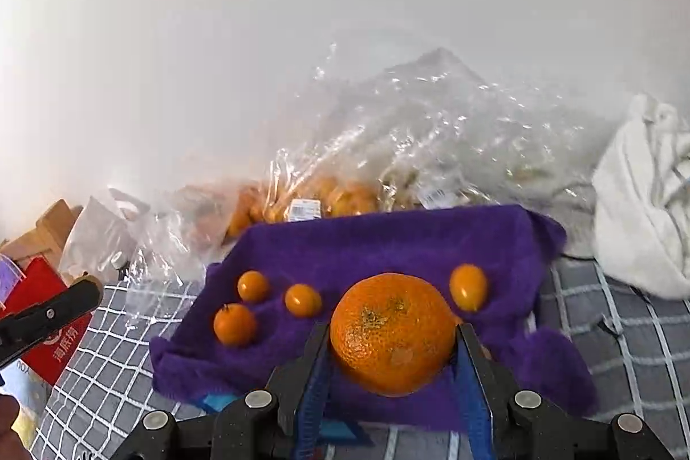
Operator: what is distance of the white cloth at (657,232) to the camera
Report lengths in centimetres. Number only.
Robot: 22.1
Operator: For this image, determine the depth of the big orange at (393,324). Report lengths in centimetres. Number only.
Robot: 10.3
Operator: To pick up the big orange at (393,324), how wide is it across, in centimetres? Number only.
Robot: 3.9
